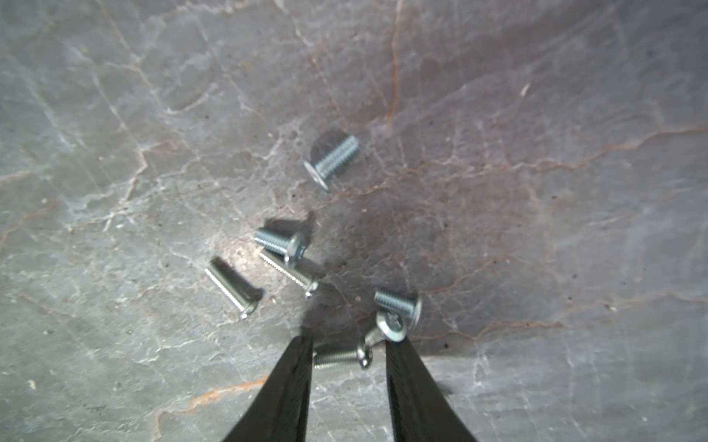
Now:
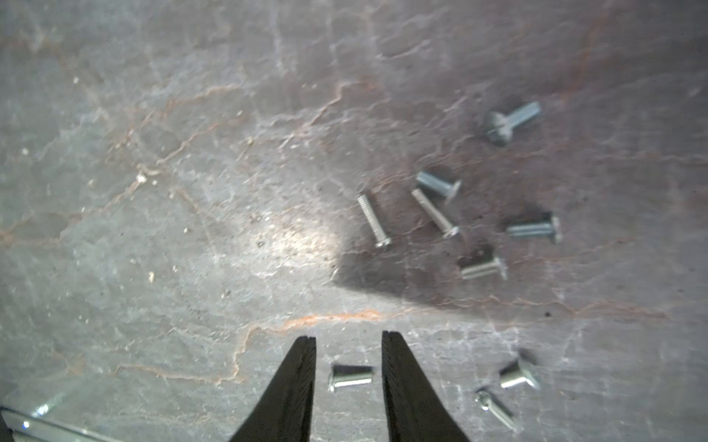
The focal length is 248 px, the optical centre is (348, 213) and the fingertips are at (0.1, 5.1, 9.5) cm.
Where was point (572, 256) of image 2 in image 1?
[452, 285]
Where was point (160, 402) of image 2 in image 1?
out of view
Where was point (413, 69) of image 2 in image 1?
[212, 118]
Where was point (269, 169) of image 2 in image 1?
[104, 254]
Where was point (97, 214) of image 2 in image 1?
out of view
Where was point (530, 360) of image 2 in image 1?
[445, 391]
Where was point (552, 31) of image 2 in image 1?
[348, 48]
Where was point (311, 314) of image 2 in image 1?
[211, 389]
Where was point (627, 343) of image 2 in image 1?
[533, 356]
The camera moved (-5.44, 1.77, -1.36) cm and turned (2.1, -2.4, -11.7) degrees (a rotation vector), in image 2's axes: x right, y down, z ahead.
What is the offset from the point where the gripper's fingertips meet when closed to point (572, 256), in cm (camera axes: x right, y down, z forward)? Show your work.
In image 1: (452, 285)
Lens distortion: small
With the camera's turn undone = (452, 285) rotated by (-2.1, 2.4, 11.7) degrees = (447, 318)
Disparity in x = 447 - 572 = -125 px
Pixels from centre = 447 - 348 = 99 px
Depth = (focal length * move right - pixels from centre * move ahead) / disparity = (248 * (-5.44) - 99 * (-1.36)) / (-125) = (-1349.12 - (-134.64)) / (-125) = -1214.48 / (-125) = 9.7 cm
Right of the camera = (x - centre x) * depth / focal length = (572 - 348) * 9.7 / 248 = 8.8 cm
Down from the camera = (y - centre y) * depth / focal length = (256 - 213) * 9.7 / 248 = 1.7 cm
Offset = (right, down, depth) - fingertips = (8.8, 1.7, 9.7) - (0.1, 5.1, 9.5) = (8.7, -3.4, 0.2) cm
If I closed now, would that point be between the fingertips? no
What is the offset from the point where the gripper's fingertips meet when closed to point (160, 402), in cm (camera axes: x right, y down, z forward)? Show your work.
In image 1: out of view, so can't triangulate
Depth by eye ≈ 17.9 cm
Right of the camera ≈ -13.6 cm
Down from the camera ≈ 12.8 cm
Offset = (right, down, depth) - fingertips = (-13.6, 12.8, 17.9) - (0.1, 5.1, 9.5) = (-13.7, 7.7, 8.4) cm
If I closed now, would that point be between the fingertips? no
